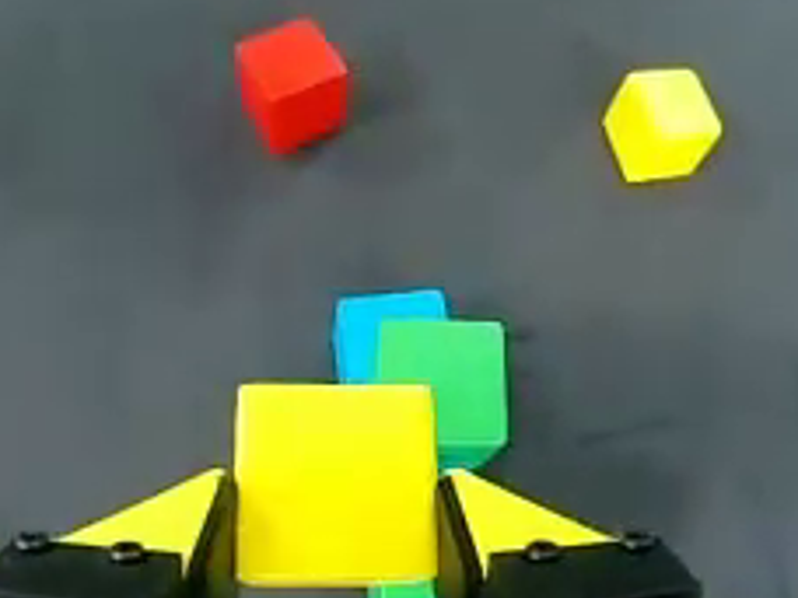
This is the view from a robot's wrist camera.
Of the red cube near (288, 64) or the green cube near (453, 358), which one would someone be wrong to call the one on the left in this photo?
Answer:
the green cube
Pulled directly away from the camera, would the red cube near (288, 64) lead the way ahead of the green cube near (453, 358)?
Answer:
yes
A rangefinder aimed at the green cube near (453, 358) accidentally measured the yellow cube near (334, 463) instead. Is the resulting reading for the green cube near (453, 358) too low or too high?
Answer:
too low
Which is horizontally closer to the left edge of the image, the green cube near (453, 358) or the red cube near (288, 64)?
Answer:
the red cube
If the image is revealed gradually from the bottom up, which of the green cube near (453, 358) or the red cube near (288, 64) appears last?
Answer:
the red cube
